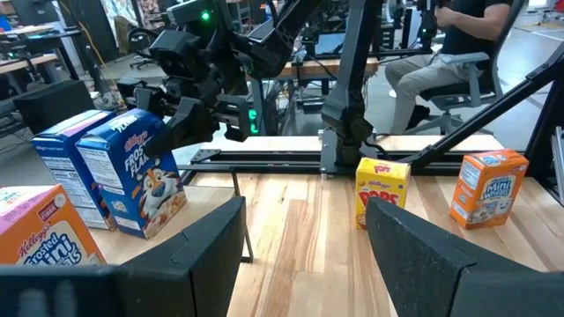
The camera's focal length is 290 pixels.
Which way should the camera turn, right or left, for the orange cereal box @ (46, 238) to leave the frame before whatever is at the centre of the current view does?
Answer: right
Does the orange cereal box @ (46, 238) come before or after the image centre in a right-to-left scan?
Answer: after
